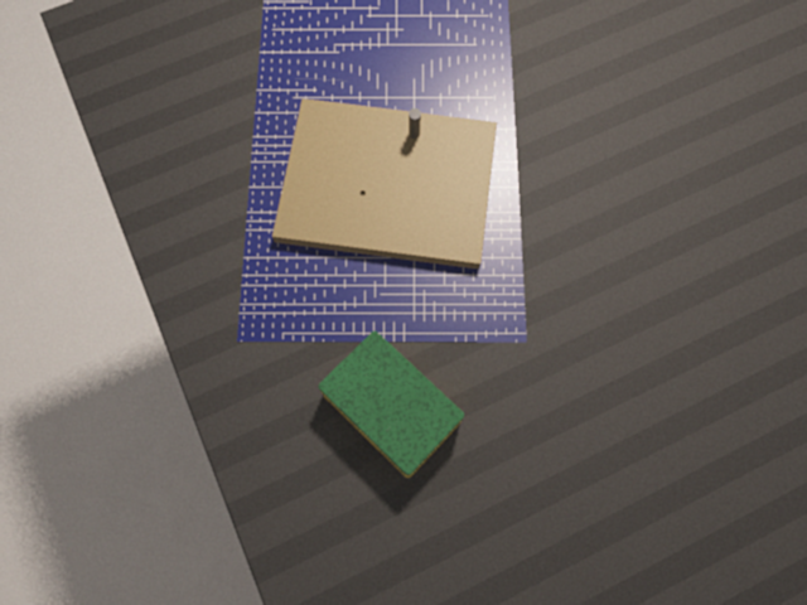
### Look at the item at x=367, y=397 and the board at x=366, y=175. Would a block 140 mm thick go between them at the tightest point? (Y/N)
N

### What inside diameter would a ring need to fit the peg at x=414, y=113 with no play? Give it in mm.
11

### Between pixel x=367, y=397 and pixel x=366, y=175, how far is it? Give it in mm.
214

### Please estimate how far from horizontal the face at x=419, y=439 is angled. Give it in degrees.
0

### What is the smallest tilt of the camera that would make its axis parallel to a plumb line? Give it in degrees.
18

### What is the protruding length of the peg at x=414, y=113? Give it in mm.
34

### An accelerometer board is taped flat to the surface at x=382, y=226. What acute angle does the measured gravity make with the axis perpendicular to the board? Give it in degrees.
0

